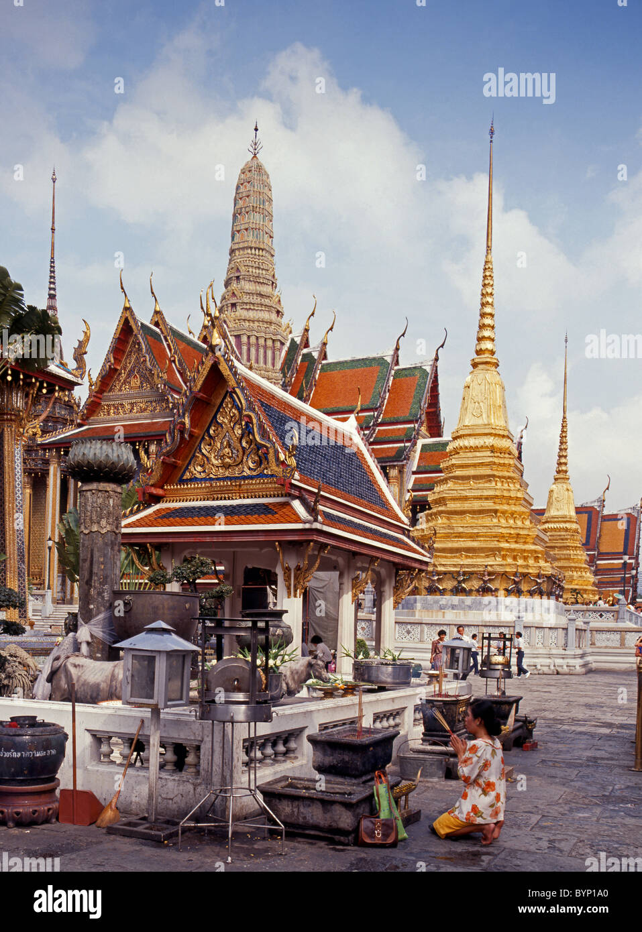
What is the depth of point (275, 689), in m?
8.406
